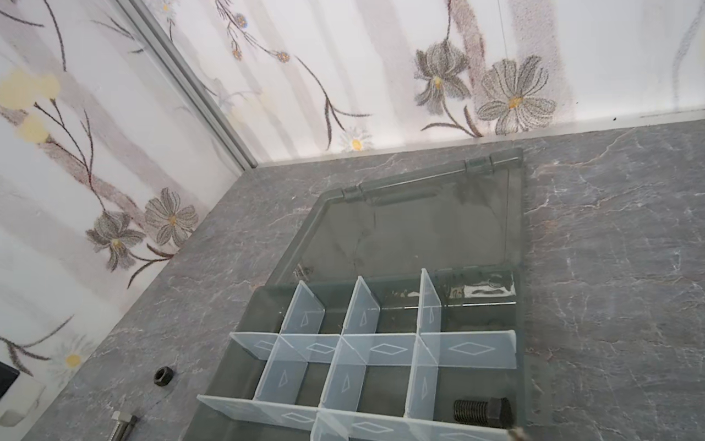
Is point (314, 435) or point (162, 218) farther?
point (162, 218)

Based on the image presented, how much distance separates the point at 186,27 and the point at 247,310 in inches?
21.04

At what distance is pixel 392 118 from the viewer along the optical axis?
0.631 metres

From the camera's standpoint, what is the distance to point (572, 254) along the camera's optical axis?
34.2 cm

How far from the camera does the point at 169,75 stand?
0.767m

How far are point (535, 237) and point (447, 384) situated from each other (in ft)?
0.553

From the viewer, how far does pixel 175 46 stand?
0.751 meters

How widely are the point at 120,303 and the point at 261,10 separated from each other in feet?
1.784

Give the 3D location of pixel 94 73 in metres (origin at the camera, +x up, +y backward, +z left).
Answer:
(0.233, -0.672, 0.442)

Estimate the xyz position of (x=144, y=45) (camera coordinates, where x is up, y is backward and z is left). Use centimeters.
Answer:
(30.1, -73.2, 38.7)

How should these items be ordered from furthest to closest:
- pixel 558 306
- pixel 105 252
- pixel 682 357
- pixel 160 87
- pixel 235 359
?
1. pixel 160 87
2. pixel 105 252
3. pixel 235 359
4. pixel 558 306
5. pixel 682 357

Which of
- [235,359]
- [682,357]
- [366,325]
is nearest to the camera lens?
[682,357]

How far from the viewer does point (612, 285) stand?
0.305 metres

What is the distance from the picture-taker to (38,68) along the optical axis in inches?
24.14

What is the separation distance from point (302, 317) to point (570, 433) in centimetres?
25.5

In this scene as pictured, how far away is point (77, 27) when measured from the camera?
65.1cm

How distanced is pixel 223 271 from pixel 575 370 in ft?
1.659

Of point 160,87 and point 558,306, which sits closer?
point 558,306

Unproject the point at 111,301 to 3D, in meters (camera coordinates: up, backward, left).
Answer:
(-0.141, -0.684, 0.440)

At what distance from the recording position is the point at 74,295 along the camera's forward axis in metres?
0.643

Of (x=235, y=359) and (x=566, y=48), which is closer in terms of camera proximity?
(x=235, y=359)

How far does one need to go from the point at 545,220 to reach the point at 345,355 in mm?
241

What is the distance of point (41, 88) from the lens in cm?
61.6
